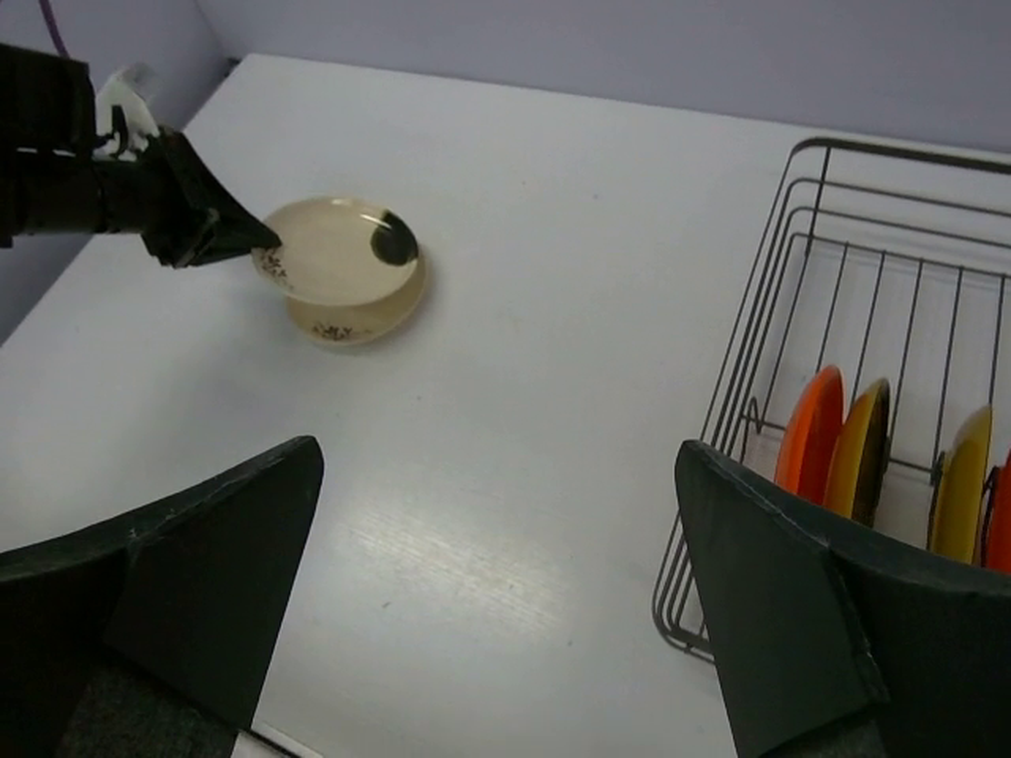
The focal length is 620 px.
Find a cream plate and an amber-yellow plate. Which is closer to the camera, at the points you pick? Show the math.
Cream plate: pixel (342, 245), depth ≈ 62.9 cm
Amber-yellow plate: pixel (964, 474), depth ≈ 33.9 cm
Comparison: 33.9 < 62.9
Closer to the camera: amber-yellow plate
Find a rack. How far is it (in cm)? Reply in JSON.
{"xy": [879, 275], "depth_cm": 54.0}
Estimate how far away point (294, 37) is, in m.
0.839
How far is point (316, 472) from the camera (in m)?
0.148
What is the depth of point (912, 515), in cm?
44.6
